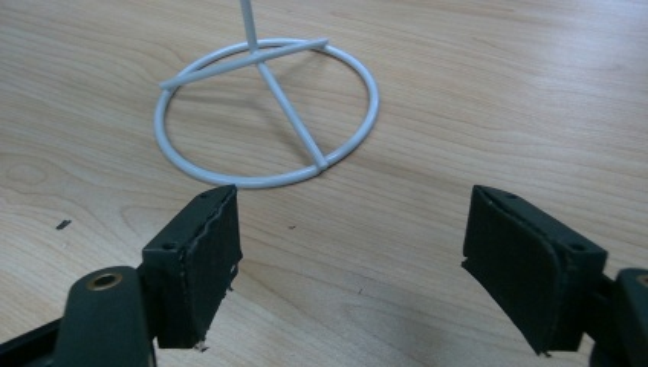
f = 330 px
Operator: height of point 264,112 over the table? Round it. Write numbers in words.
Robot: Zero centimetres.
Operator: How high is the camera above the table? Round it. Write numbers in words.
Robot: Thirteen centimetres.
